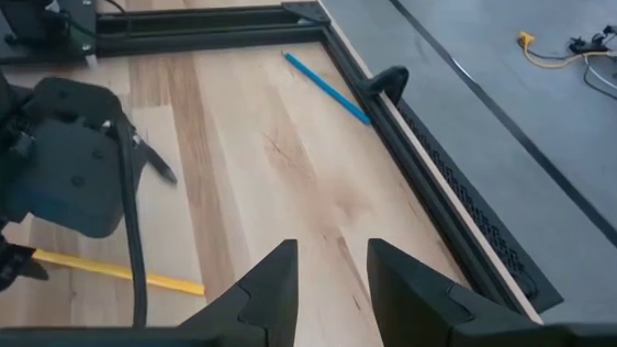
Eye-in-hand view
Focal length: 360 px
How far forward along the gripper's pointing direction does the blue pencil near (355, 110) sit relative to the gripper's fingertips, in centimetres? 35.1 centimetres
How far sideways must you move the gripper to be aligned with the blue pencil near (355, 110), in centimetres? Right by 5.9 centimetres
